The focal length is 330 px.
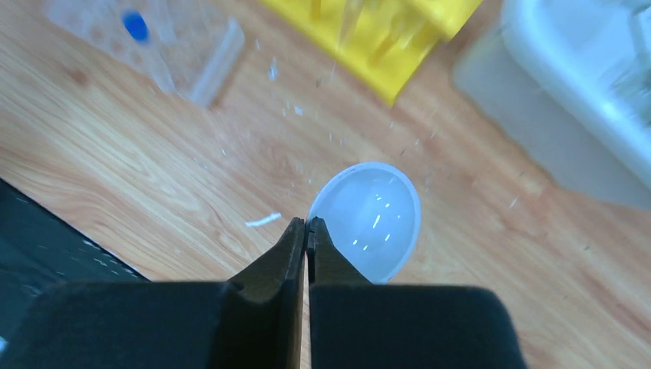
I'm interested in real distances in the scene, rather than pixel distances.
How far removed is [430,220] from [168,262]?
0.25 metres

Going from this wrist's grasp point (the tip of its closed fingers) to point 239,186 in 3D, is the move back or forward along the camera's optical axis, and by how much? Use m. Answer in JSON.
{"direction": "forward", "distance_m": 0.158}

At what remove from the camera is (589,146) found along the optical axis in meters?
0.21

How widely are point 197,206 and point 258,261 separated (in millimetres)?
235

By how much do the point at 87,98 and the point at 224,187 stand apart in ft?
0.48

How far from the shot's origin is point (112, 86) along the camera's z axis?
296mm

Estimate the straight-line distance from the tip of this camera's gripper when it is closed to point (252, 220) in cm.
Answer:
17.3

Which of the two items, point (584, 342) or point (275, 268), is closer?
point (275, 268)

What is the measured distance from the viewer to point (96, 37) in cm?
28.9

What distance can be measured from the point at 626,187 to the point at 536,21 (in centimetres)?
13.8

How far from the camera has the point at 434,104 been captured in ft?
1.02

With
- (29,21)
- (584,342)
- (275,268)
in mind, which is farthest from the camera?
(584,342)

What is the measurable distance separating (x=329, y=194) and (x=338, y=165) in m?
0.15

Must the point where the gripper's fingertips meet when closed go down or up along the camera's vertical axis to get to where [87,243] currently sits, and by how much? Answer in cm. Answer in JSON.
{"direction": "down", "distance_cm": 3.7}

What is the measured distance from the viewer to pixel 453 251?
0.32m

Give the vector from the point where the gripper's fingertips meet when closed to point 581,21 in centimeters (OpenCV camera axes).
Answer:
(13.0, -9.7, 0.7)

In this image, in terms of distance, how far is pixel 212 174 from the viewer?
305 mm

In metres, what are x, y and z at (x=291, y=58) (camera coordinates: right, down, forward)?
(-0.029, -0.113, 0.302)

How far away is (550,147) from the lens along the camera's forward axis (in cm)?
26.1

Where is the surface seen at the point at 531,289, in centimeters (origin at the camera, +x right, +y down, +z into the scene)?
(21.1, 10.7, 32.9)

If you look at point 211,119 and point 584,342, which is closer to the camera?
point 211,119

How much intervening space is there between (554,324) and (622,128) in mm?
249

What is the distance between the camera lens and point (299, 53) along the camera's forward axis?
0.30m

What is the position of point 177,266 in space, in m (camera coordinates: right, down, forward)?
(-0.136, 0.079, 0.309)

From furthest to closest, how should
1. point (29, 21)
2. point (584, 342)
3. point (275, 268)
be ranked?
point (584, 342)
point (29, 21)
point (275, 268)

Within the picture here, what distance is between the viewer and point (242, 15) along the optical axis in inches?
11.72

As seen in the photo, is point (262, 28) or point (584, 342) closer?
point (262, 28)
